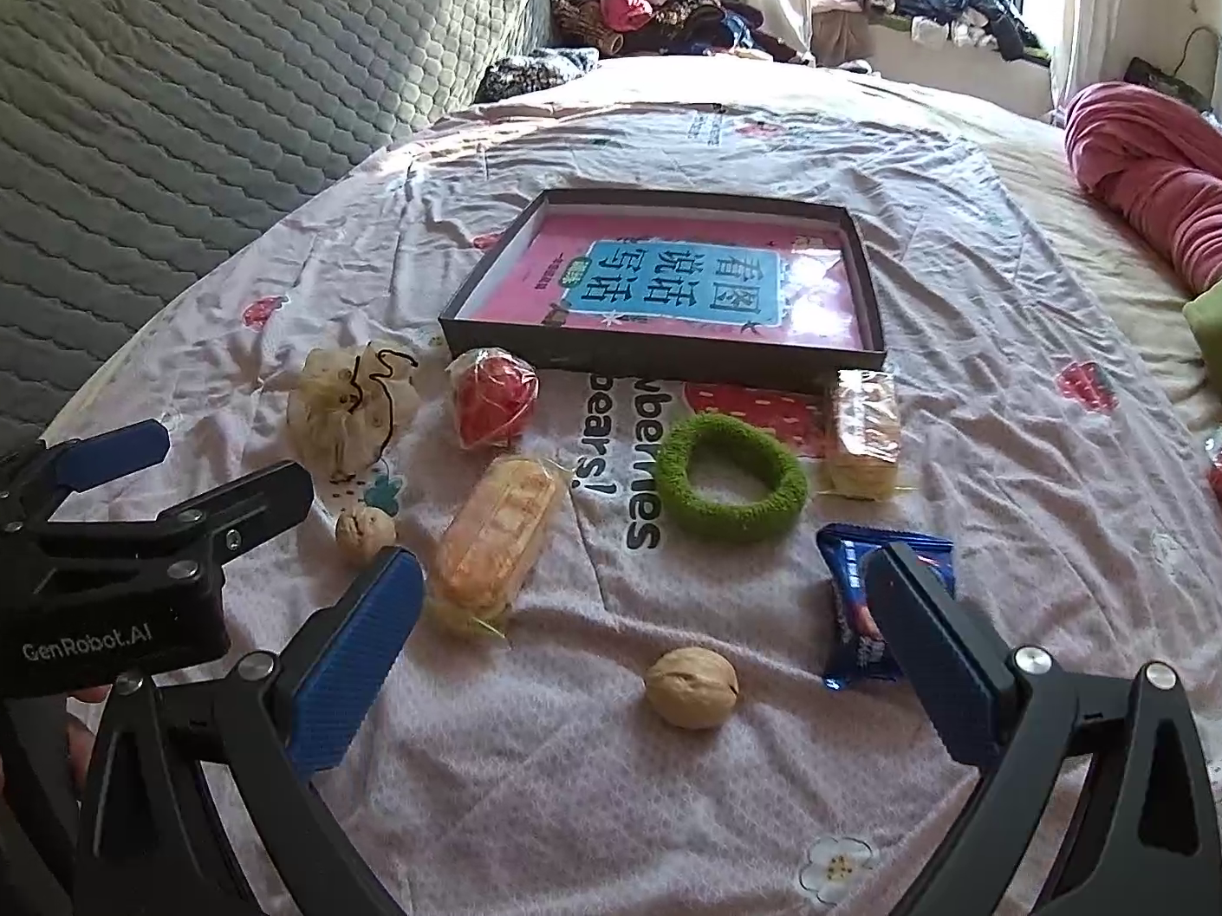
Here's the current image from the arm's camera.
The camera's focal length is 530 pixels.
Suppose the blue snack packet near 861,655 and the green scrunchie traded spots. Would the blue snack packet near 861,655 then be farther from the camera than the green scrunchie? yes
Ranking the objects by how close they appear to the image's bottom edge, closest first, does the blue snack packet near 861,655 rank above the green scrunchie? yes
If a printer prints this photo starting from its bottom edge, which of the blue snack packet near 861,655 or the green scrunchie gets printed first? the blue snack packet
